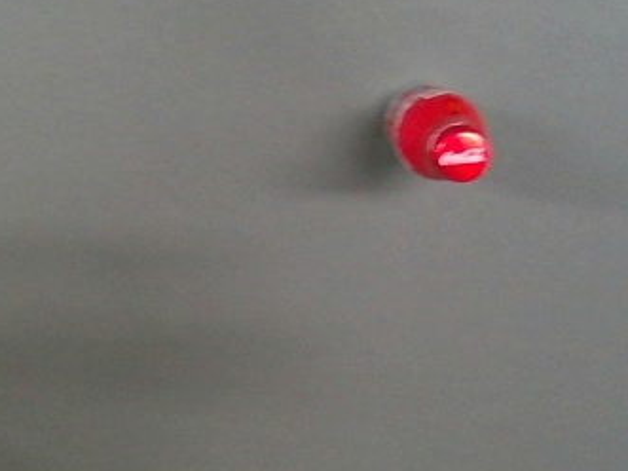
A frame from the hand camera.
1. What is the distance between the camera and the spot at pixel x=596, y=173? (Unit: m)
Maybe 0.548 meters.
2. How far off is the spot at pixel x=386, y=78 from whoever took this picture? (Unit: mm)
Depth: 531 millimeters.
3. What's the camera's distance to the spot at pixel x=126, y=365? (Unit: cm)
The camera is 58.8 centimeters from the spot at pixel x=126, y=365.
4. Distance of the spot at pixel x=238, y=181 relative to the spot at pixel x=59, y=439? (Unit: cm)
They're about 27.3 centimeters apart.
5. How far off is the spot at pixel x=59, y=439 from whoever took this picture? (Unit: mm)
Estimated at 605 millimeters.
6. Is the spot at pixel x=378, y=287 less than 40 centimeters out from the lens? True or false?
False
